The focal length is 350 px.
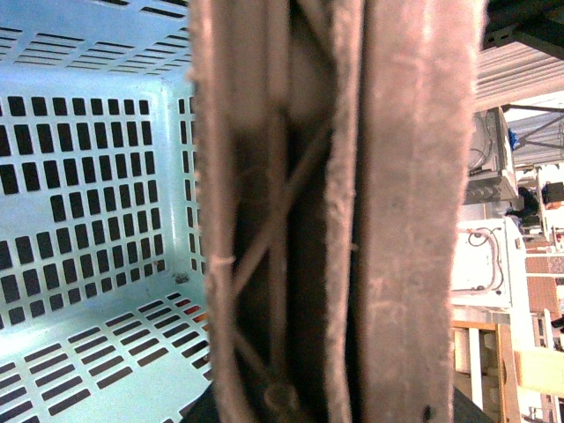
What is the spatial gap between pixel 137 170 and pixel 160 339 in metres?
0.148

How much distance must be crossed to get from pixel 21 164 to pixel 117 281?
12.6cm

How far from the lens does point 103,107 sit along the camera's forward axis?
0.280m

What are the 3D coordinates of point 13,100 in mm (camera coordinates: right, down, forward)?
(-184, -79, 239)

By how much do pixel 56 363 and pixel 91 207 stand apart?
4.80 inches

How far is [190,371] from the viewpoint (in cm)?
25.9

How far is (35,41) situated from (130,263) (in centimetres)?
19.4

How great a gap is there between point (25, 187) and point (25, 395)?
0.473ft

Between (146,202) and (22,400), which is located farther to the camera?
(146,202)

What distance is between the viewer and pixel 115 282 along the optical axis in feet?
1.055

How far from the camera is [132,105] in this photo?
299mm

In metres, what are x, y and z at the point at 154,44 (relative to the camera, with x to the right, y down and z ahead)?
(-0.079, -0.107, 0.218)

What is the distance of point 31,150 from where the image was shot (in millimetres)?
255

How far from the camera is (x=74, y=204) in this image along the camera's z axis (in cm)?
28.2

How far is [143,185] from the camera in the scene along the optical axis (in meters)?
0.321

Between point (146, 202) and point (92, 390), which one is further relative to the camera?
point (146, 202)

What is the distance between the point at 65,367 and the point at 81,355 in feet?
0.042

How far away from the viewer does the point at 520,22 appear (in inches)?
22.73

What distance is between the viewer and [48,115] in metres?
0.258

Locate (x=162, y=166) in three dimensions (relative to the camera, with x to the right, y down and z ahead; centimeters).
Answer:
(-11.1, -4.5, 32.8)
